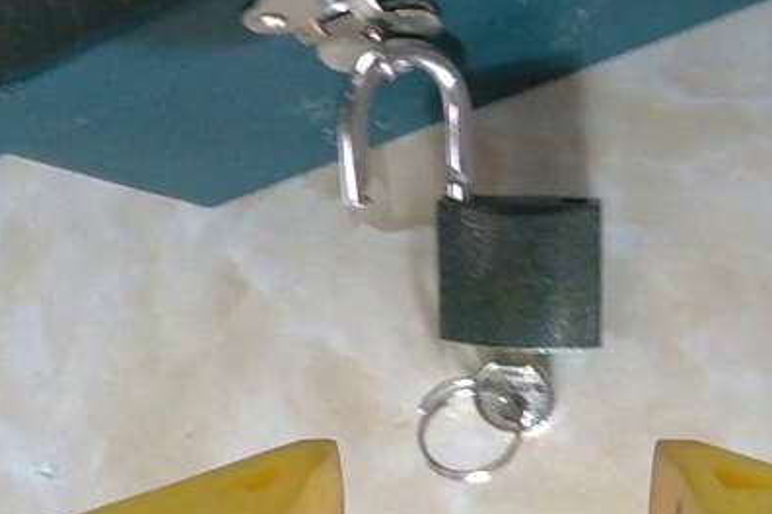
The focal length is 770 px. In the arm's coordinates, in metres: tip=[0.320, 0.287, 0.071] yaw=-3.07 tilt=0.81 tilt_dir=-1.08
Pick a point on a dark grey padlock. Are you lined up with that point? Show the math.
Dark grey padlock: pixel (520, 257)
Where the gripper would land if it went straight down: (619, 449)
Error right in the image: about -0.011 m
Error up in the image: about 0.035 m
Image right, in the arm's axes = (cos(yaw), sin(yaw)) = (cos(-3.07), sin(-3.07)) = (-0.997, -0.072)
Image up, in the arm's axes = (-sin(yaw), cos(yaw)) = (0.072, -0.997)
Move = error right * image right + error up * image up = -0.011 * (-0.997, -0.072) + 0.035 * (0.072, -0.997) = (0.013, -0.034) m
Goal = tip + move = (0.320, 0.287) + (0.013, -0.034) = (0.333, 0.253) m
Distance to move = sqrt(0.013^2 + (-0.034)^2) = 0.036 m
Lined up (within 0.02 m)? 0.036 >= 0.02, so no
